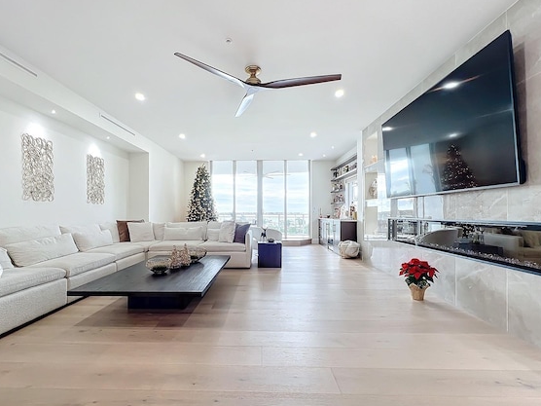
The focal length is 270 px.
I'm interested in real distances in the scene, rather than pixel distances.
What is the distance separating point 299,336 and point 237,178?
755 cm

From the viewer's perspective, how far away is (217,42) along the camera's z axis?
2.78 meters

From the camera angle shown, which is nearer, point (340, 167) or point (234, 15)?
point (234, 15)

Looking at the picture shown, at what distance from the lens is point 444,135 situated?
3048 mm

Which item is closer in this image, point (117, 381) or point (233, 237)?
point (117, 381)

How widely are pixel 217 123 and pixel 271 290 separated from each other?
11.1ft

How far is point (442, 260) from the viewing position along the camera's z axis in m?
3.29

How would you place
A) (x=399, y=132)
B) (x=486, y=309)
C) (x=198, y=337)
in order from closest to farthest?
(x=198, y=337) → (x=486, y=309) → (x=399, y=132)

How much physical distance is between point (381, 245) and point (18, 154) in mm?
5737

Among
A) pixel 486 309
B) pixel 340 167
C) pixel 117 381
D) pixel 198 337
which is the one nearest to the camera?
pixel 117 381

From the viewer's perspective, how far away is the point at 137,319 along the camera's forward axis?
2.57 metres

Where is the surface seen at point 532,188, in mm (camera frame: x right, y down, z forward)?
(2037, -109, 2227)

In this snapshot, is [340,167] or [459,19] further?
[340,167]

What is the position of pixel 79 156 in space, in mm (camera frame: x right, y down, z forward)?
(-3455, -837, 4763)

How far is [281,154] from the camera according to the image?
8.21 m

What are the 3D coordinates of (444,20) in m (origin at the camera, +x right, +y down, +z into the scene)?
(1.56, -1.64, 2.59)

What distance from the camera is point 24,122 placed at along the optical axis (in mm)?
3651

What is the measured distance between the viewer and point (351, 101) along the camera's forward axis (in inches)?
172

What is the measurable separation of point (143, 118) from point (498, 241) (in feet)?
17.7

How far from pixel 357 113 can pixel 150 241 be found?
4578 millimetres

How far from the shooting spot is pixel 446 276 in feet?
10.6

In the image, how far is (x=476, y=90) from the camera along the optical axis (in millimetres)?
2601

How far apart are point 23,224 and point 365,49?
4.84m
